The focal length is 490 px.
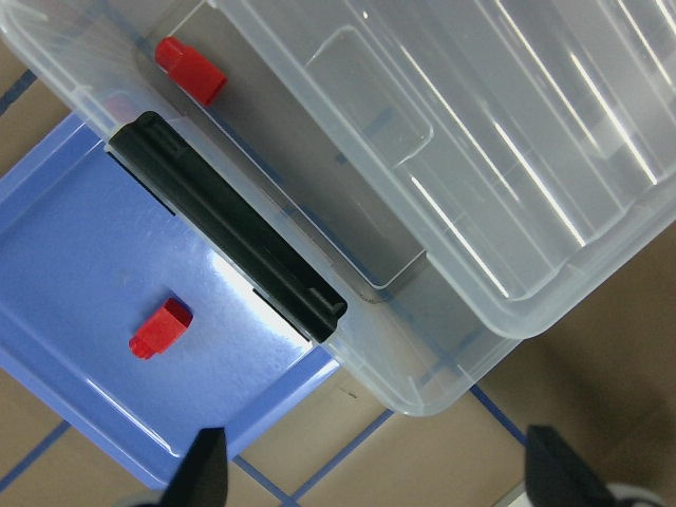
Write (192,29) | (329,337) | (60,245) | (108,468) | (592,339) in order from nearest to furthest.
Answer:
(329,337), (192,29), (60,245), (108,468), (592,339)

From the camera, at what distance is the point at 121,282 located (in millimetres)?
472

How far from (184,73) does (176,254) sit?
0.17 m

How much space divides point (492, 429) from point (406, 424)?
105mm

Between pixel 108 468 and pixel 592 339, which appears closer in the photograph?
pixel 108 468

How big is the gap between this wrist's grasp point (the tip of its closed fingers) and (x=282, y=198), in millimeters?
333

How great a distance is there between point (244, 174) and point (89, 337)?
22.3cm

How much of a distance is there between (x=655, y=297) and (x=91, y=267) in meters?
0.60

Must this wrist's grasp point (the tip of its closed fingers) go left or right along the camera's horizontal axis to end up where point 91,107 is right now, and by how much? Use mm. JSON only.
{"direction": "left", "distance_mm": 157}

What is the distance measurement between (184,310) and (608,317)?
1.520ft

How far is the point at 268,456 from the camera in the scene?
21.10 inches

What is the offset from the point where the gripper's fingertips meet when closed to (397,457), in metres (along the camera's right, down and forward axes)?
(0.051, 0.177, 0.399)

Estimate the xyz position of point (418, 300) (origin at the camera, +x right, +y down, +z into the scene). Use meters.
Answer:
(0.080, 0.050, 0.515)

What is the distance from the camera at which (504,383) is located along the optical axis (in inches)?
21.80

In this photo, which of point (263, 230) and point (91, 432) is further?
point (91, 432)

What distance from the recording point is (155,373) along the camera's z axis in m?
0.50

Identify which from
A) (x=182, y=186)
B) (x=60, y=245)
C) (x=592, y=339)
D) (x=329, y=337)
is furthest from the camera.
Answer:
(x=592, y=339)

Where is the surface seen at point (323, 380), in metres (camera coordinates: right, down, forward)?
(-0.019, 0.130, 0.496)

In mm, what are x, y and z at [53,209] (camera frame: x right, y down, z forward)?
(-266, -40, 448)

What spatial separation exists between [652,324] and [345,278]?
36.4 cm

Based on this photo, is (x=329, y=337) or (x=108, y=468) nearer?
(x=329, y=337)

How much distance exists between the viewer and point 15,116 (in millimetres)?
429

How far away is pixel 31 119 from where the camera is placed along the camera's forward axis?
43.1 centimetres

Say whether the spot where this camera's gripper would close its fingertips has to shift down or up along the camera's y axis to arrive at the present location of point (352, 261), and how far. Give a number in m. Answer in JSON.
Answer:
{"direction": "up", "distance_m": 0.050}

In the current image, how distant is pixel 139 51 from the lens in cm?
42.3

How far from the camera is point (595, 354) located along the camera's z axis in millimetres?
560

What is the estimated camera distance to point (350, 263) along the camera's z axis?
1.615 feet
